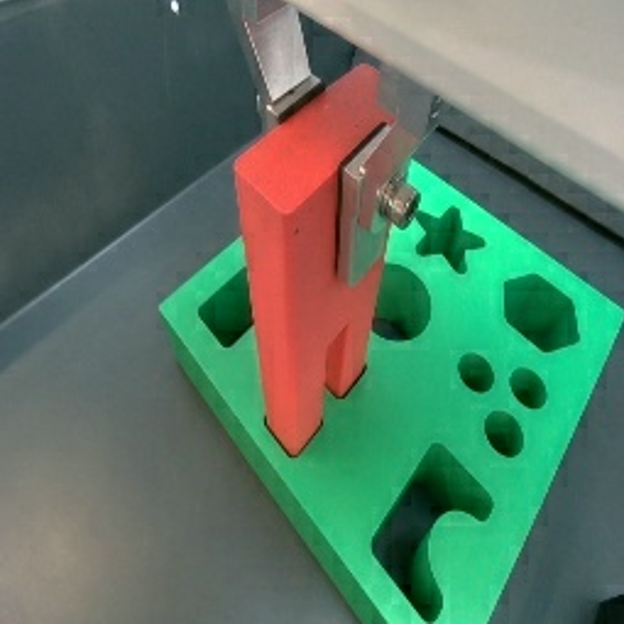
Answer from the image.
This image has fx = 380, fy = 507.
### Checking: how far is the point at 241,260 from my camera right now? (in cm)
27.8 centimetres

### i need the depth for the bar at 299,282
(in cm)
12.7 centimetres

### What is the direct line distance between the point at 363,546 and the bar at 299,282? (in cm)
11.9 centimetres

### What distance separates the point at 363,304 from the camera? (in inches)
7.1 inches

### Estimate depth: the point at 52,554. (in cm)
23.0 centimetres

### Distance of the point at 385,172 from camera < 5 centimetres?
no

